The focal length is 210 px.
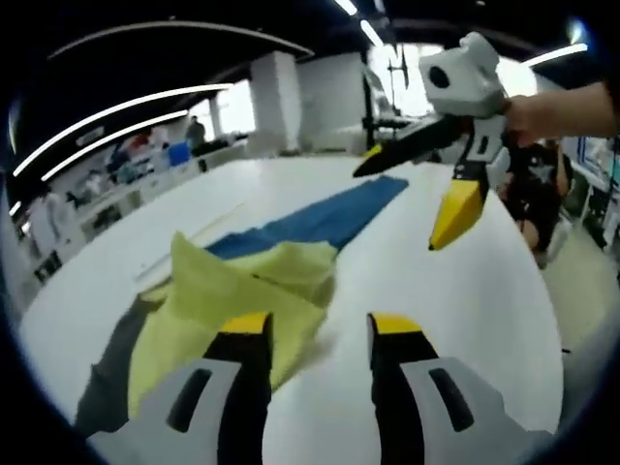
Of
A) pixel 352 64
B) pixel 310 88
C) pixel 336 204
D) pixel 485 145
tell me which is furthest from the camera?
pixel 310 88

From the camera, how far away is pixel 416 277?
0.20 metres

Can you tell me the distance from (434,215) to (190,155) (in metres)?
2.69

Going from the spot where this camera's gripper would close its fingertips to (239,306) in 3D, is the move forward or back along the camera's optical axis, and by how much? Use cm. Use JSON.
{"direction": "forward", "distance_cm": 2.4}

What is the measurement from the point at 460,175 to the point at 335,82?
4842 millimetres

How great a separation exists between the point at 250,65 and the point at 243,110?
1.19 m

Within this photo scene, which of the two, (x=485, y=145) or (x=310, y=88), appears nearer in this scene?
(x=485, y=145)

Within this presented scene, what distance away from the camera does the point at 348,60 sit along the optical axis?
3.40 meters

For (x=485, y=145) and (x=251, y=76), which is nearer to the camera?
(x=485, y=145)

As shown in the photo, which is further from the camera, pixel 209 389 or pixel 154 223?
pixel 154 223

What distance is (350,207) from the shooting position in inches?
14.05

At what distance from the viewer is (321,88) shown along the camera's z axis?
12.846 feet

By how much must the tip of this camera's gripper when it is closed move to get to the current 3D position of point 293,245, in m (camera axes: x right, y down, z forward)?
(-0.021, -0.034, 0.064)

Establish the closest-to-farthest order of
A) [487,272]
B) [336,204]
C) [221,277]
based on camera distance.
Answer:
[221,277] < [487,272] < [336,204]

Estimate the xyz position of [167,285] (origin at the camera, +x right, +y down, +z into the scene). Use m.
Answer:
(-0.205, 0.078, 0.216)

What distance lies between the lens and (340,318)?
0.563 feet

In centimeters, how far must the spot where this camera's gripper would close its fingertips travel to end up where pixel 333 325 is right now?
5.7

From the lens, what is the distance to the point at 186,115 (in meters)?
4.63

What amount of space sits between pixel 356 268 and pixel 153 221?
569mm

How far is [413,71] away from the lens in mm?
2973

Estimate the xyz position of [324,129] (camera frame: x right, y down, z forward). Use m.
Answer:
(0.131, -2.240, 4.312)

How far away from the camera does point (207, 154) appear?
219.6 centimetres

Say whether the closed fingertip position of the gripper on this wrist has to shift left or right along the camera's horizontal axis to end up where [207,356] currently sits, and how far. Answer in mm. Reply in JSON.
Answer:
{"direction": "left", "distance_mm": 42}

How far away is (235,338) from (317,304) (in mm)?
119

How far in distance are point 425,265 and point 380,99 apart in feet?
2.85

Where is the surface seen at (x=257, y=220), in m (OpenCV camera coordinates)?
(-0.110, -0.014, 0.361)

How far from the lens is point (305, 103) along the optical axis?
13.715ft
